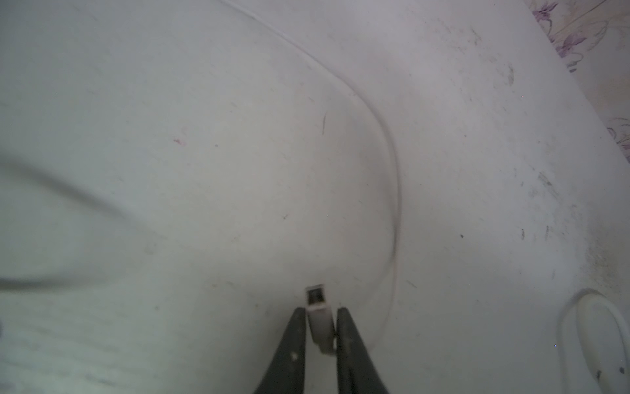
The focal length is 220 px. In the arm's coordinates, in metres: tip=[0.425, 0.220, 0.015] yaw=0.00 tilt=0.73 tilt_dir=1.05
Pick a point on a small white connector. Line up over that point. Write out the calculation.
Small white connector: at (318, 299)
Spot straight below the gripper: (315, 322)
Error right in the image: about 0.003 m
Error up in the image: about 0.008 m
Image right, in the arm's axes = (cos(yaw), sin(yaw)) = (cos(0.00), sin(0.00)) = (1.000, 0.000)
Image up, in the arm's axes = (-sin(yaw), cos(yaw)) = (0.000, 1.000)
Move = error right * image right + error up * image up = 0.003 * (1.000, 0.000) + 0.008 * (0.000, 1.000) = (0.003, 0.008) m
New position = tip + move = (0.425, 0.220) + (0.003, 0.008) = (0.428, 0.228) m
Length of the move = sqrt(0.003^2 + 0.008^2) = 0.009 m
Lined up already (within 0.02 m)? 0.009 < 0.02, so yes
